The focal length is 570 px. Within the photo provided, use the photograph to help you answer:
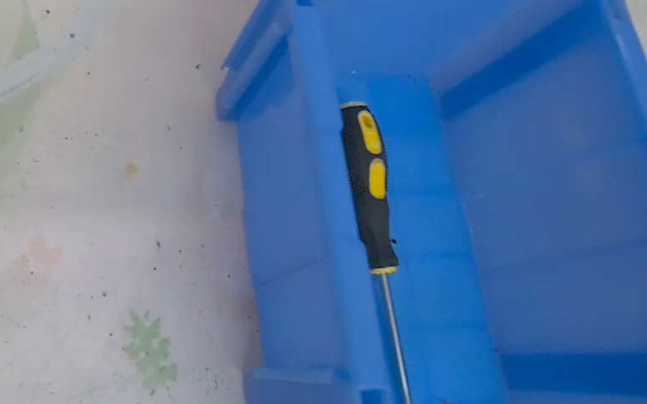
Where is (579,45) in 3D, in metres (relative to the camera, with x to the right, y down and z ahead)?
(0.108, -0.067, 0.289)

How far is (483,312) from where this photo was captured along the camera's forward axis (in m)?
0.347

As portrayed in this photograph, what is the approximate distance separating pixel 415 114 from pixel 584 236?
0.108 m

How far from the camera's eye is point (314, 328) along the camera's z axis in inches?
8.77

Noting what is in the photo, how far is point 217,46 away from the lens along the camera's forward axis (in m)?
0.320

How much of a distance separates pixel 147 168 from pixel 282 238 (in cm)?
8.4

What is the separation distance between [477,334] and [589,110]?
0.121 meters

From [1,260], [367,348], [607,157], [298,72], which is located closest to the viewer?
[367,348]

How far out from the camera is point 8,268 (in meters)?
0.244

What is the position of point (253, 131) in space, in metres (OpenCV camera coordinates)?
(-0.037, -0.034, 0.287)

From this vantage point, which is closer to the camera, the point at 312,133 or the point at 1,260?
the point at 312,133

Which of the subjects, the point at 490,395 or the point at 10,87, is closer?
the point at 10,87

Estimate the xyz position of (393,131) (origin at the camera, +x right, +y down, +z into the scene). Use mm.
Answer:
(36, -40, 353)

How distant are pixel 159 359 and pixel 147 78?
0.137m

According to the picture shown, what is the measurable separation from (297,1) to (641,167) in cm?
15.2

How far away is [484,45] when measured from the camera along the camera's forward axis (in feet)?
1.097

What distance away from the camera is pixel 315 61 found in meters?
0.208

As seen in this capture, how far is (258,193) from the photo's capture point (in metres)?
0.282

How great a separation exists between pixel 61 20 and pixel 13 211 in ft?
0.343

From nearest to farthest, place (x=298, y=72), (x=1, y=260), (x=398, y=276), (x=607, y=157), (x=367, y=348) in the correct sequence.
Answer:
(x=367, y=348)
(x=298, y=72)
(x=1, y=260)
(x=607, y=157)
(x=398, y=276)

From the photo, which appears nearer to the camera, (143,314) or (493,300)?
(143,314)

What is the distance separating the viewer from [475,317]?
0.344m

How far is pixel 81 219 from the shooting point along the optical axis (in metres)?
0.264
